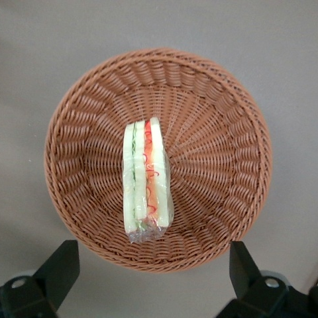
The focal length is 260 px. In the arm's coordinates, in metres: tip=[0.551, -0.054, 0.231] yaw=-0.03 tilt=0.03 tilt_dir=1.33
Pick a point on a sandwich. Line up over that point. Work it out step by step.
Sandwich: at (148, 179)
Where the gripper would land: (163, 196)
Offset right in the picture: about -0.017 m
Offset up in the picture: about 0.017 m
Picture right, in the arm's axes = (cos(yaw), sin(yaw)) = (cos(-0.03), sin(-0.03)) = (1.000, -0.030)
Picture up, in the arm's axes = (-sin(yaw), cos(yaw)) = (0.030, 1.000)
Move = offset right * picture right + offset up * picture up = -0.017 * (1.000, -0.030) + 0.017 * (0.030, 1.000) = (-0.016, 0.018) m
Goal = tip + move = (0.551, -0.054) + (-0.016, 0.018) = (0.535, -0.036) m
Distance to move = sqrt((-0.016)^2 + 0.018^2) = 0.024 m
Already lined up (within 0.02 m)? 0.024 >= 0.02, so no
